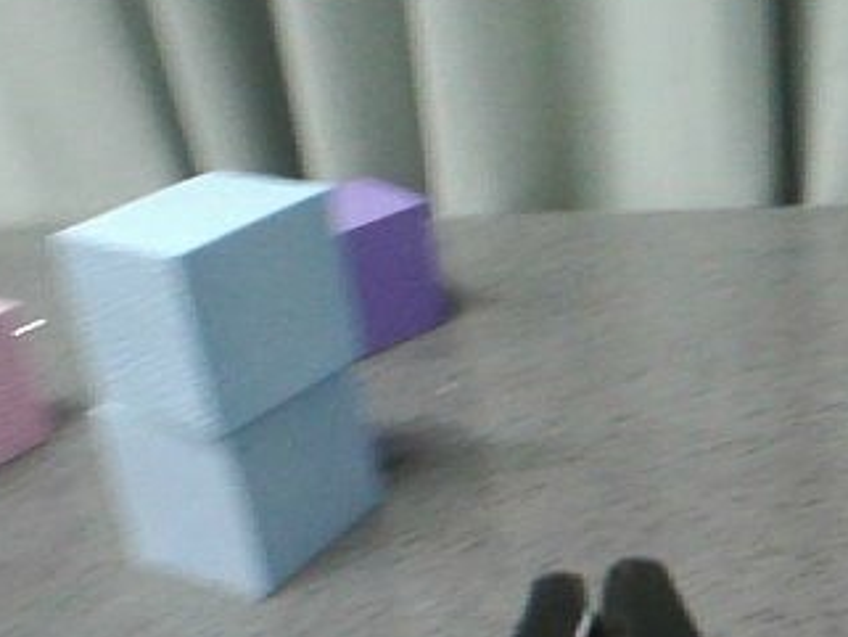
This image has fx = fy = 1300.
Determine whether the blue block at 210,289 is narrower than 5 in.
Yes
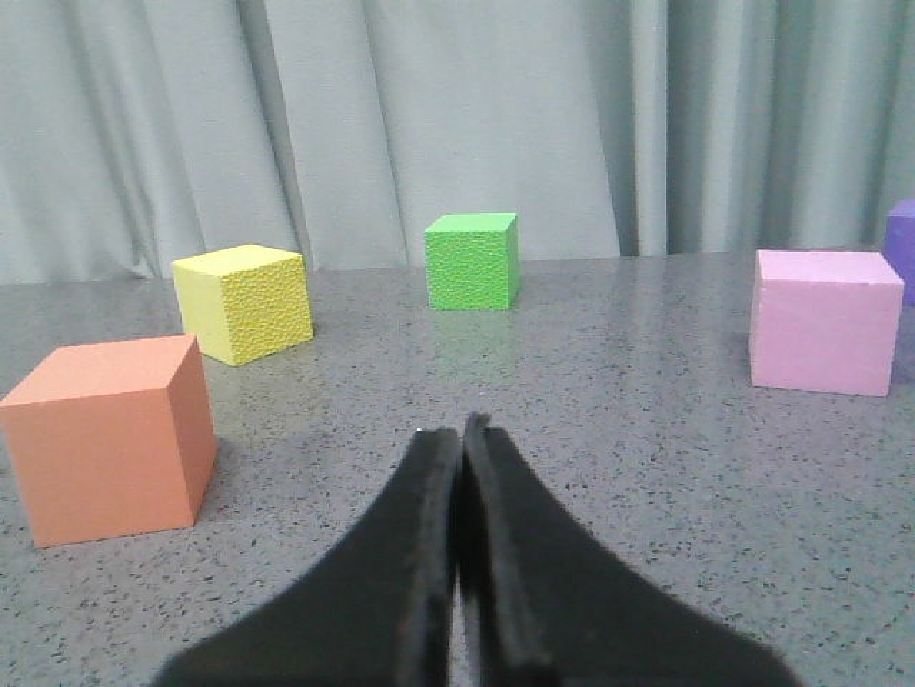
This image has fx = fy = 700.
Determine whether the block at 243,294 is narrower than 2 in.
No
